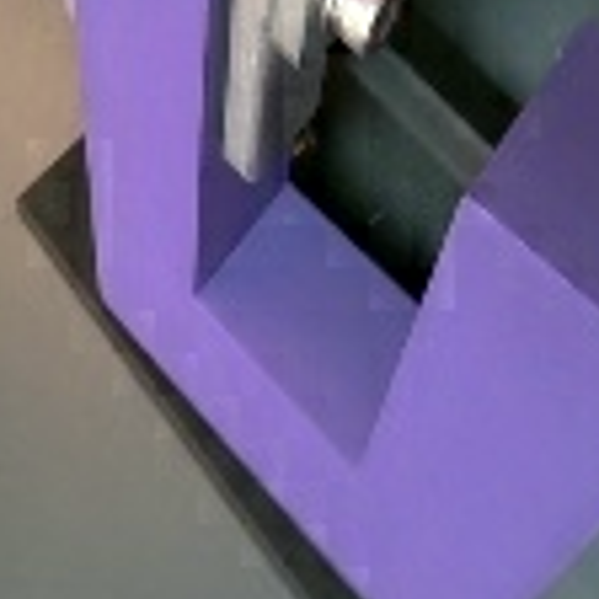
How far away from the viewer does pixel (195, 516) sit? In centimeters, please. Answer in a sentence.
The range from the camera to pixel (195, 516) is 24.4 centimeters.
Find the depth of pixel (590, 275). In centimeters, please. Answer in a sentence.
Pixel (590, 275) has a depth from the camera of 10.2 centimeters.
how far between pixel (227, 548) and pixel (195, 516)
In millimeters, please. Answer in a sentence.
Pixel (227, 548) and pixel (195, 516) sit about 12 millimeters from each other.
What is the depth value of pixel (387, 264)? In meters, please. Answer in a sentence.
The estimated depth of pixel (387, 264) from the camera is 0.203 meters.
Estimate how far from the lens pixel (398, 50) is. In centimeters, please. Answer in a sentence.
The distance from the camera to pixel (398, 50) is 16.9 centimeters.
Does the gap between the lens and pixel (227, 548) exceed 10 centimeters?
yes
